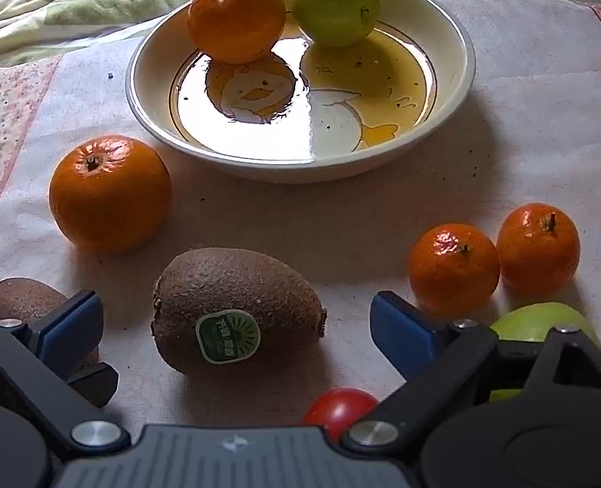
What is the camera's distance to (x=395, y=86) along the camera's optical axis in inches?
10.39

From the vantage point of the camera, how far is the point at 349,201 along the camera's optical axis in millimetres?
227

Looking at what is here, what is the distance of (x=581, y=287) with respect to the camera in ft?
0.623

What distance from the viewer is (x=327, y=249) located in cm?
21.4

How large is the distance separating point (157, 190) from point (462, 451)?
17.9cm

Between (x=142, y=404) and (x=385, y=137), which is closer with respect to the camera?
(x=142, y=404)

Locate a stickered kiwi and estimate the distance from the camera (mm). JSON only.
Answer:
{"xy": [236, 311], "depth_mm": 155}

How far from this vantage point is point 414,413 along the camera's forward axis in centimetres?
6.8

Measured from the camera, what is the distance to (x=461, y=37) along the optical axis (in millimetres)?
243

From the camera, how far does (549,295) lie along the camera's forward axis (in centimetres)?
19.0

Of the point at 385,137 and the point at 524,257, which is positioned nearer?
the point at 524,257

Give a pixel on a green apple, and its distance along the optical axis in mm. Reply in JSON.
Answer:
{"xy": [335, 4], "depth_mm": 255}

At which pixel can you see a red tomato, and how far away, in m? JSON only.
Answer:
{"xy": [344, 408], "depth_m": 0.150}

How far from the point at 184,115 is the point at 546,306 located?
214 millimetres

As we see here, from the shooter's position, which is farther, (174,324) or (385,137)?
(385,137)

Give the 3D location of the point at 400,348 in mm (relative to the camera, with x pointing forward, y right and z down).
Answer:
(117, 26, 27)

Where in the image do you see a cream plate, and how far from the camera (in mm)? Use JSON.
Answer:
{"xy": [457, 100], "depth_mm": 211}

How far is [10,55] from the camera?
0.692 meters

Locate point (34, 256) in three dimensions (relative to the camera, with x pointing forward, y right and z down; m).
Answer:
(0.220, -0.139, 0.010)

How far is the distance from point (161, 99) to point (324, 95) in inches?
3.80

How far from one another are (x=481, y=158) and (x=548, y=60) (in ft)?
0.399
